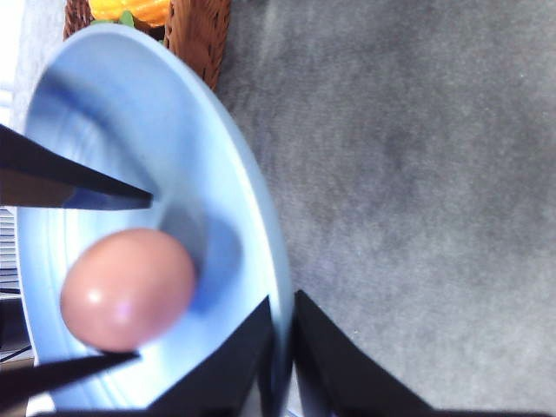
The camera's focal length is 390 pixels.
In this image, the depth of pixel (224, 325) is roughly 15.0 cm.
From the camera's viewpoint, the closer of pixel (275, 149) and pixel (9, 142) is pixel (9, 142).
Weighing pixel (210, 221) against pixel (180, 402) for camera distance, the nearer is pixel (180, 402).
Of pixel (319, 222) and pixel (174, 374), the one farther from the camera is pixel (319, 222).
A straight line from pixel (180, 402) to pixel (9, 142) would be 12.1 cm long.
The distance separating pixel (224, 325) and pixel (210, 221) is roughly 4.0 cm.
